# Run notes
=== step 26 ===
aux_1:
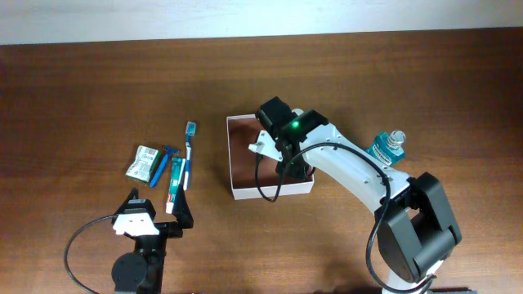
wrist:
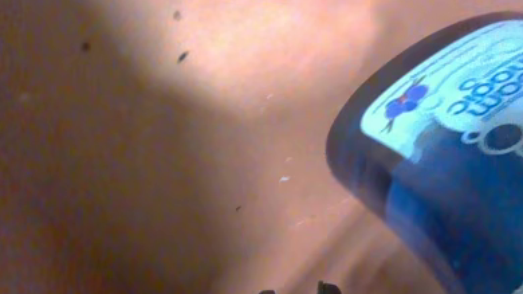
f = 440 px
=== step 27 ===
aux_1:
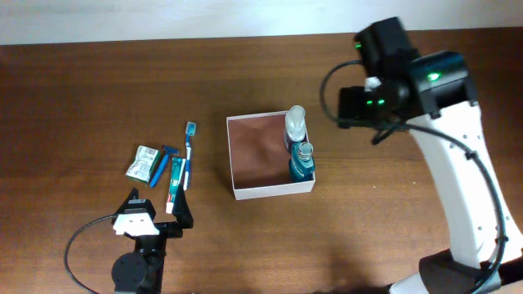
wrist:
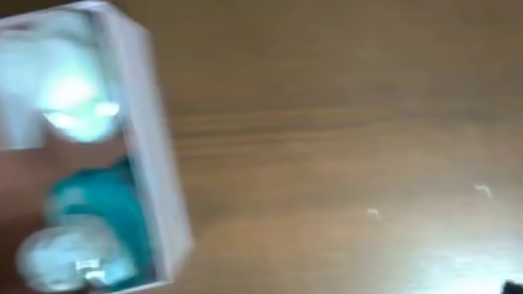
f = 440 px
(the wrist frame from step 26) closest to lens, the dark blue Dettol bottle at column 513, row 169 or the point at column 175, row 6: dark blue Dettol bottle at column 513, row 169
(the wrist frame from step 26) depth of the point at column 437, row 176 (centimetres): 9.7
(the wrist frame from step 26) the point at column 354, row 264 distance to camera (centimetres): 17.5
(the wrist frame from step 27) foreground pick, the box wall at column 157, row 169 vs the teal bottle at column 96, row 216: teal bottle
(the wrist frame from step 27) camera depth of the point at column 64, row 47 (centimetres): 24.9
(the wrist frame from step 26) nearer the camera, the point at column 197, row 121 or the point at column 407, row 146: point at column 407, row 146
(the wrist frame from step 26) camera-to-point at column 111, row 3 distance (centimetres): 12.6
